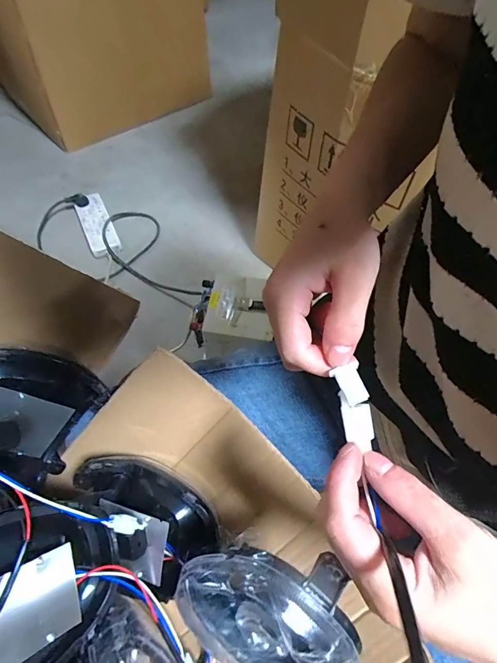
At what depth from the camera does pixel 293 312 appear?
0.19m

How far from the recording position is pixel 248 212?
108.0 centimetres

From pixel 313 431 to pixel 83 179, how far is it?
1123mm

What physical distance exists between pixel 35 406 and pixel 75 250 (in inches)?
28.12

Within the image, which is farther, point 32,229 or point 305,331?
point 32,229

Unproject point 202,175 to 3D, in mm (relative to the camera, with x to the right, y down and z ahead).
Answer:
(-141, -482, 1152)

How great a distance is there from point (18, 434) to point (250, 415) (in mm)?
214

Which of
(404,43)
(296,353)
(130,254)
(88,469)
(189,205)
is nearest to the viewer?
(296,353)

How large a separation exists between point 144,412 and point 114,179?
0.97m

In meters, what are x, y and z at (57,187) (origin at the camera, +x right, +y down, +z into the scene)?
(-0.587, -0.441, 1.151)

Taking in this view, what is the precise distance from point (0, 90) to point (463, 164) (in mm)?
1626

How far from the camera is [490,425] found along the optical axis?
0.21m

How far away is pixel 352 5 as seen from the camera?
60.7cm

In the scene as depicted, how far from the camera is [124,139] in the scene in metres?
1.22

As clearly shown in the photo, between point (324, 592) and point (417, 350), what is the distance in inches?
6.36

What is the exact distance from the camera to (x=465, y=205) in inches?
6.58

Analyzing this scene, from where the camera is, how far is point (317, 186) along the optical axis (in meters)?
0.67

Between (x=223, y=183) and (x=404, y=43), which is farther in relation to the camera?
(x=223, y=183)

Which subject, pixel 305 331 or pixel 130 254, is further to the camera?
pixel 130 254

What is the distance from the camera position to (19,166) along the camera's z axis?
1.20m

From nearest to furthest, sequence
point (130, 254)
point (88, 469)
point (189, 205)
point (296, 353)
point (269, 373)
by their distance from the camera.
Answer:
point (296, 353) → point (88, 469) → point (269, 373) → point (130, 254) → point (189, 205)

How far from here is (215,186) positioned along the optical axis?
3.726ft

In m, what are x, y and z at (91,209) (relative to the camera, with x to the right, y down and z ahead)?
(-0.422, -0.327, 1.005)
